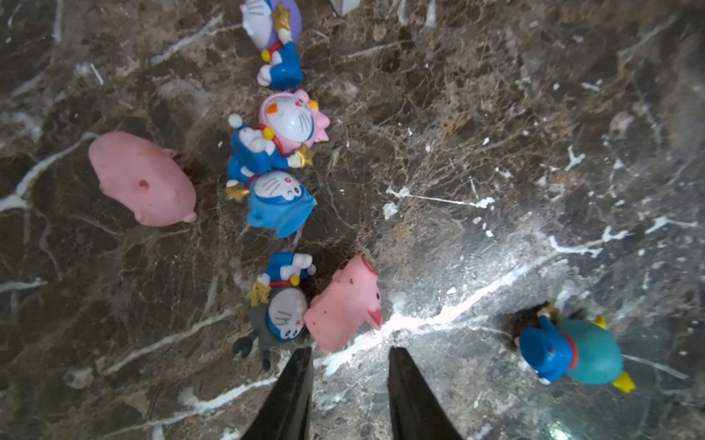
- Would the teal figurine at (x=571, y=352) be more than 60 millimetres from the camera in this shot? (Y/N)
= Y
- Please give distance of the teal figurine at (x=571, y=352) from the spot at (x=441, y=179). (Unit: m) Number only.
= 0.106
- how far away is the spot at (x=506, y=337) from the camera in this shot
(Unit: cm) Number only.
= 14.6
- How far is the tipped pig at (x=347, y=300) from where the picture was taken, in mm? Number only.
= 114
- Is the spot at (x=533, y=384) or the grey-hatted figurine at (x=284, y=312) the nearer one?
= grey-hatted figurine at (x=284, y=312)
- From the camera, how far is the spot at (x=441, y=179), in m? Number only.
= 0.145
